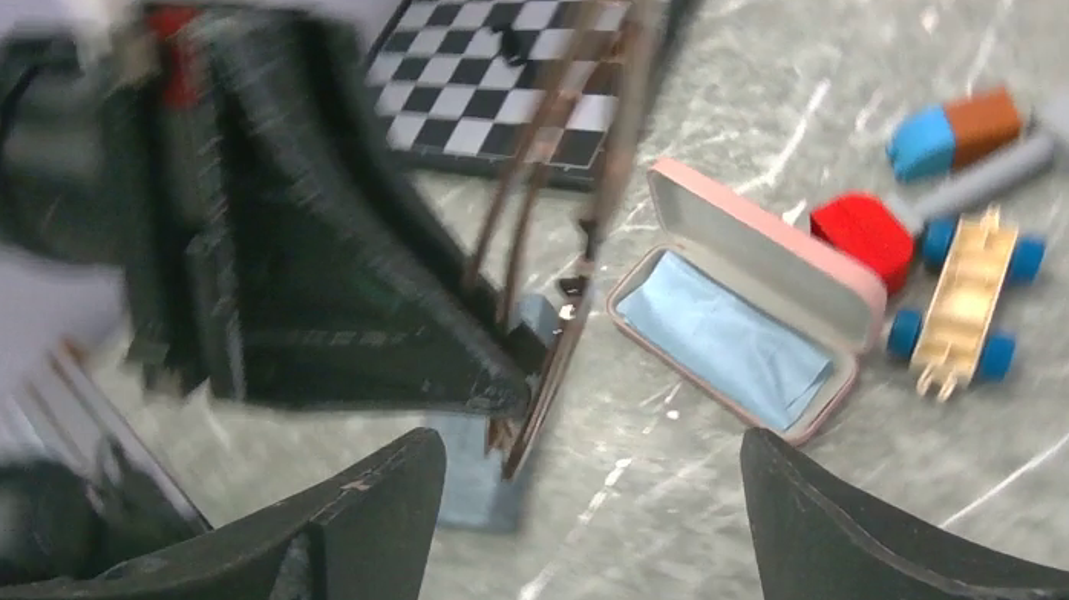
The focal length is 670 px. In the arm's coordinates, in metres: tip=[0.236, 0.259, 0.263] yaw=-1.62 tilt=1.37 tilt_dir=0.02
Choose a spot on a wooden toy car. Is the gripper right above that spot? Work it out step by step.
Wooden toy car: at (945, 340)
Spot straight below the gripper: (742, 598)
Offset right in the image ~ 0.127 m
Offset up in the image ~ 0.127 m
Image right, in the arm's axes = (cos(yaw), sin(yaw)) = (cos(-1.62), sin(-1.62)) = (-0.049, -0.999)
Image up, in the arm's axes = (-sin(yaw), cos(yaw)) = (0.999, -0.049)
Move = offset right * image right + offset up * image up = 0.127 * (-0.049, -0.999) + 0.127 * (0.999, -0.049) = (0.121, -0.133) m
New position = tip + move = (0.236, 0.259) + (0.121, -0.133) = (0.357, 0.126) m
Distance to move = sqrt(0.121**2 + (-0.133)**2) = 0.180 m
Lined up (within 0.02 m)? 0.180 >= 0.02, so no
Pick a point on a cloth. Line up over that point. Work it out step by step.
Cloth: at (764, 366)
Spot straight below the gripper: (742, 598)
Offset right in the image ~ 0.027 m
Offset up in the image ~ 0.131 m
Image right, in the arm's axes = (cos(yaw), sin(yaw)) = (cos(-1.62), sin(-1.62)) = (-0.049, -0.999)
Image up, in the arm's axes = (-sin(yaw), cos(yaw)) = (0.999, -0.049)
Move = offset right * image right + offset up * image up = 0.027 * (-0.049, -0.999) + 0.131 * (0.999, -0.049) = (0.130, -0.033) m
New position = tip + move = (0.236, 0.259) + (0.130, -0.033) = (0.366, 0.226) m
Distance to move = sqrt(0.130**2 + (-0.033)**2) = 0.134 m
Lined up to begin with (within 0.02 m)? 0.134 >= 0.02, so no
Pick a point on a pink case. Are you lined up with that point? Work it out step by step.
Pink case: at (801, 282)
Spot straight below the gripper: (742, 598)
Offset right in the image ~ 0.054 m
Offset up in the image ~ 0.158 m
Image right, in the arm's axes = (cos(yaw), sin(yaw)) = (cos(-1.62), sin(-1.62)) = (-0.049, -0.999)
Image up, in the arm's axes = (-sin(yaw), cos(yaw)) = (0.999, -0.049)
Move = offset right * image right + offset up * image up = 0.054 * (-0.049, -0.999) + 0.158 * (0.999, -0.049) = (0.155, -0.062) m
New position = tip + move = (0.236, 0.259) + (0.155, -0.062) = (0.391, 0.197) m
Distance to move = sqrt(0.155**2 + (-0.062)**2) = 0.167 m
Lined up (within 0.02 m)? 0.167 >= 0.02, so no
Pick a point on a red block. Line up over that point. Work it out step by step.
Red block: at (855, 222)
Spot straight below the gripper: (742, 598)
Offset right in the image ~ 0.092 m
Offset up in the image ~ 0.209 m
Image right, in the arm's axes = (cos(yaw), sin(yaw)) = (cos(-1.62), sin(-1.62)) = (-0.049, -0.999)
Image up, in the arm's axes = (-sin(yaw), cos(yaw)) = (0.999, -0.049)
Move = offset right * image right + offset up * image up = 0.092 * (-0.049, -0.999) + 0.209 * (0.999, -0.049) = (0.204, -0.102) m
New position = tip + move = (0.236, 0.259) + (0.204, -0.102) = (0.440, 0.157) m
Distance to move = sqrt(0.204**2 + (-0.102)**2) = 0.228 m
Lined up to begin with (within 0.02 m)? 0.228 >= 0.02, so no
